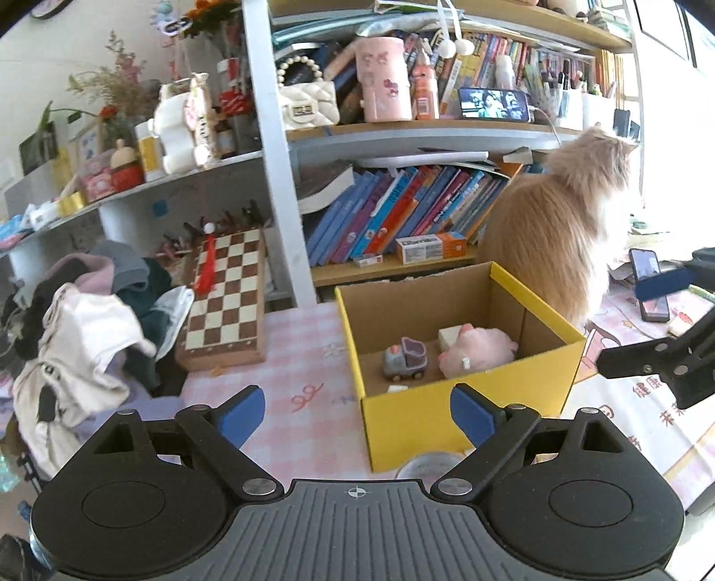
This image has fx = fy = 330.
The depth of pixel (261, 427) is 39.6 centimetres.
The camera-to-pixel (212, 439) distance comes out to 7.4 centimetres.
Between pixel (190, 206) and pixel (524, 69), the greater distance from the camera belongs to pixel (190, 206).
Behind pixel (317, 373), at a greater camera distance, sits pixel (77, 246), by 28.2 centimetres.
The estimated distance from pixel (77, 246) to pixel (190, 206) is 44.0 centimetres.
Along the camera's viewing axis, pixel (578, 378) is 39.2 centimetres out.
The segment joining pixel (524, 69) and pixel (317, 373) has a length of 77.8 centimetres.
